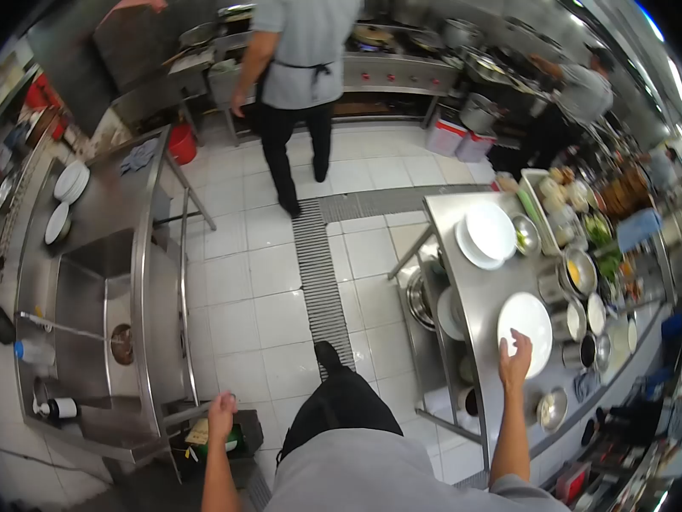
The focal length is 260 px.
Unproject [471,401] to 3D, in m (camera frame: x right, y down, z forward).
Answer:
(0.488, 0.530, 0.774)

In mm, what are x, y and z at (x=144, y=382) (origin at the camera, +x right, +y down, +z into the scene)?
(-522, 326, 490)

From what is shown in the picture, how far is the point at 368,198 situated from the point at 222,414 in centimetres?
150.6

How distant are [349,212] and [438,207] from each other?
3.048 feet

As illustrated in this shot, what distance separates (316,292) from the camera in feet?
4.803

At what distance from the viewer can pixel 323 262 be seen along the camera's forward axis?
5.082ft

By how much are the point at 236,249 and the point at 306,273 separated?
45.9 cm

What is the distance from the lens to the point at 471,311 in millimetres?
672

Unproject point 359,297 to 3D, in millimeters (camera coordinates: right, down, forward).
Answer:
(107, 236, 1471)

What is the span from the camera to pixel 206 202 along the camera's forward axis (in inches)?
65.26

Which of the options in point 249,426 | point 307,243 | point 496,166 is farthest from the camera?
point 496,166

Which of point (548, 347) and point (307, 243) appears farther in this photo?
point (307, 243)

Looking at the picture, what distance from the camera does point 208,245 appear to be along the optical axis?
150.3 cm

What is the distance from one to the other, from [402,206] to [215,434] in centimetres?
162.0

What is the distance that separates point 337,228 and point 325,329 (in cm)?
60.9

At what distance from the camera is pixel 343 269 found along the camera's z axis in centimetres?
153.7

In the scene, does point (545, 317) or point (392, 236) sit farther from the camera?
point (392, 236)

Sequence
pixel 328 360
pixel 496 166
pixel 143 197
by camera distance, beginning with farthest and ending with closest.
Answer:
pixel 496 166 > pixel 328 360 > pixel 143 197

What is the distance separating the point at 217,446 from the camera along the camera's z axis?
40.1 centimetres

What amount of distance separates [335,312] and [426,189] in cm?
109.8

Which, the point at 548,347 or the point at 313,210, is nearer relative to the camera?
the point at 548,347

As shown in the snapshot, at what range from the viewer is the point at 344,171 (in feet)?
5.691

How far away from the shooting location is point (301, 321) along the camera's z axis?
4.554ft
